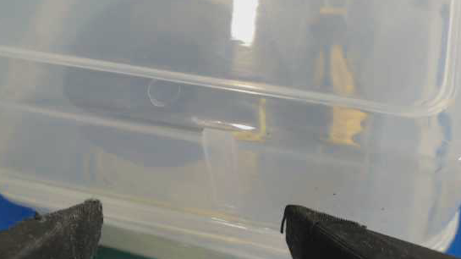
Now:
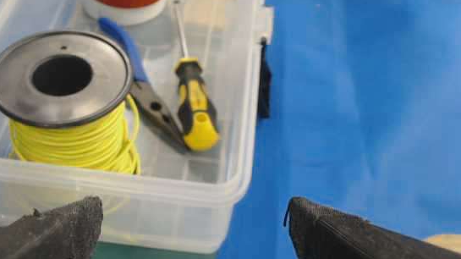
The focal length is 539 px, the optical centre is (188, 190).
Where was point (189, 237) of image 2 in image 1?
out of view
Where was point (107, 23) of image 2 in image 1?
out of view
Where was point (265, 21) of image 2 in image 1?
out of view
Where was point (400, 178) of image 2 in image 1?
out of view
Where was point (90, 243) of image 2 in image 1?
on the gripper
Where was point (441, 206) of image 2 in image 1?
out of view
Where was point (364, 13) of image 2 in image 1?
out of view
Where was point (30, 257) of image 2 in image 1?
on the gripper
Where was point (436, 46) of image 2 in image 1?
out of view
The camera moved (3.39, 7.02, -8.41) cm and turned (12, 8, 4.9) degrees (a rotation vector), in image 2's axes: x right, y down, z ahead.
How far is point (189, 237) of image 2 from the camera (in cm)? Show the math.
In image 1: out of view, so can't triangulate
Depth by eye ≈ 32.5 cm
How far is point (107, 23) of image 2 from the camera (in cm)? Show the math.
In image 1: out of view, so can't triangulate
Depth by eye ≈ 46.1 cm
